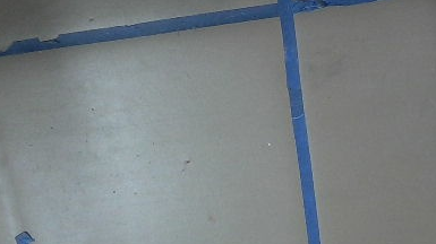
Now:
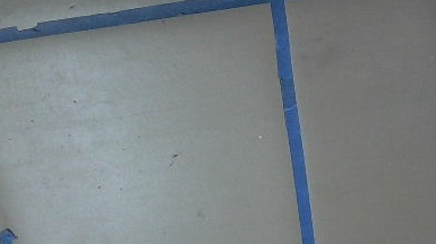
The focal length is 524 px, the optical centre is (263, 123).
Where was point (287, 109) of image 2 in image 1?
[295, 117]
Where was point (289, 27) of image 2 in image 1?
[298, 40]
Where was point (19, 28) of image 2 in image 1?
[41, 39]
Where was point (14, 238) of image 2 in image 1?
[31, 241]
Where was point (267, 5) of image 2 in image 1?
[277, 18]
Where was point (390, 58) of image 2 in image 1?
[394, 69]
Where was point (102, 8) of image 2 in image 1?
[120, 21]
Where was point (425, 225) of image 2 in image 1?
[427, 230]
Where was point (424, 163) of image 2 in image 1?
[426, 170]
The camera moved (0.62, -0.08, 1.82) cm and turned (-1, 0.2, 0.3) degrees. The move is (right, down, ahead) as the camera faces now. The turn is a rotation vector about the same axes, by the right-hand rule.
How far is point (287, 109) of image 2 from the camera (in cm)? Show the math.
In image 1: (295, 117)
Lens distortion: small
Without the rotation = (295, 117) rotated by (1, -0.2, -0.3) degrees = (293, 108)
Shift in x = 293 − 287 = 6 px, too small to triangulate
Depth by eye ≈ 40.0 cm
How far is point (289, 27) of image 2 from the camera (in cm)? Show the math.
In image 1: (298, 40)
Lens distortion: small
Without the rotation = (298, 40) rotated by (1, -0.2, -0.3) degrees = (296, 30)
Shift in x = 296 − 289 = 7 px, too small to triangulate
Depth by eye ≈ 38.3 cm
